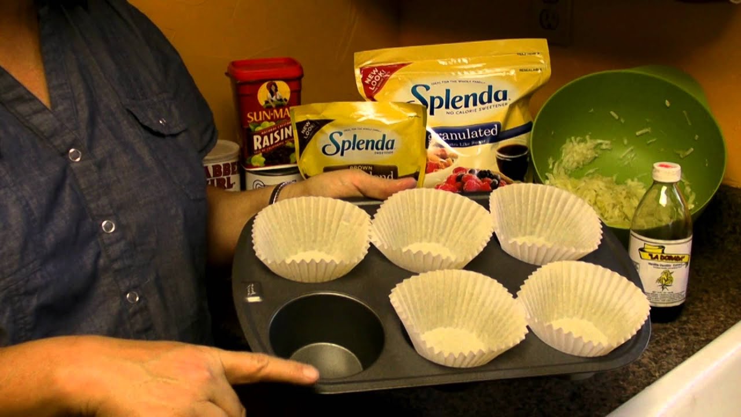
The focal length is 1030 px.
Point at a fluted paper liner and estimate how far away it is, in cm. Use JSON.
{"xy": [458, 317], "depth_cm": 88.5}
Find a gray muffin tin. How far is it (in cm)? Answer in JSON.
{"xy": [380, 336], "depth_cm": 84.7}
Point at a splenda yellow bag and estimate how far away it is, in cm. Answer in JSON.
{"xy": [463, 100], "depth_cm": 109.9}
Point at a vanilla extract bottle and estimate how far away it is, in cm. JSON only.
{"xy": [662, 243], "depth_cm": 95.6}
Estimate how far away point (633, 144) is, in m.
1.104
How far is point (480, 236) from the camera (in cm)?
94.3
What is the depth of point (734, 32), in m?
1.041
